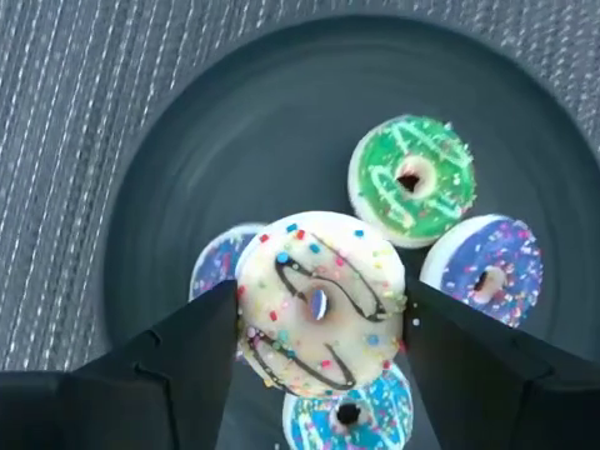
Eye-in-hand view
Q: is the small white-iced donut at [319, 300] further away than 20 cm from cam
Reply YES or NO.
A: NO
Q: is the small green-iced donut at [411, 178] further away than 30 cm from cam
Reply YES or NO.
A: NO
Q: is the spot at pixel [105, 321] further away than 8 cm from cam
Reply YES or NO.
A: YES
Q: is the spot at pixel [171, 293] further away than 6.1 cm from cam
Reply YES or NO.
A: YES
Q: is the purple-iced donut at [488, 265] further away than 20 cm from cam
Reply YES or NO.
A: NO
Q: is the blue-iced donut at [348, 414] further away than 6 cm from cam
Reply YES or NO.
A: YES
